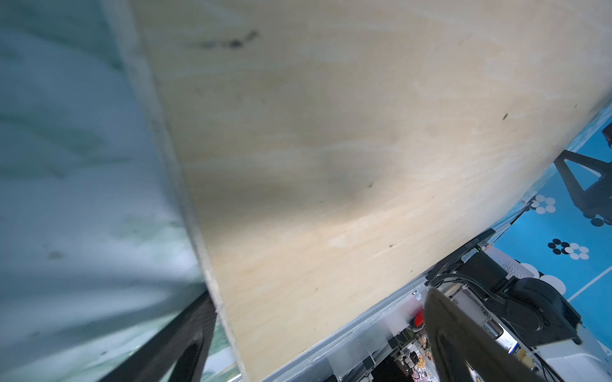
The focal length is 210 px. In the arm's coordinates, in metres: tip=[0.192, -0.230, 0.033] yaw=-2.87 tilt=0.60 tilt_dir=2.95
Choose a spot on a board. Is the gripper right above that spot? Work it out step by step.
Board: pixel (331, 166)
Where the gripper would land: (298, 267)
Gap right in the image ~ 0.015 m
Gap up in the image ~ 0.055 m
Image right, in the arm's axes = (cos(yaw), sin(yaw)) = (cos(-2.87), sin(-2.87)) = (-0.963, -0.268)
Image up, in the arm's axes = (-sin(yaw), cos(yaw)) = (0.268, -0.963)
Move = gap right * image right + gap up * image up = 0.015 * (-0.963, -0.268) + 0.055 * (0.268, -0.963) = (0.000, -0.057) m
New position = tip + move = (0.192, -0.230) + (0.000, -0.057) = (0.192, -0.287) m
Length of the move = sqrt(0.000**2 + (-0.057)**2) = 0.057 m
Lined up (within 0.02 m)? 0.057 >= 0.02, so no
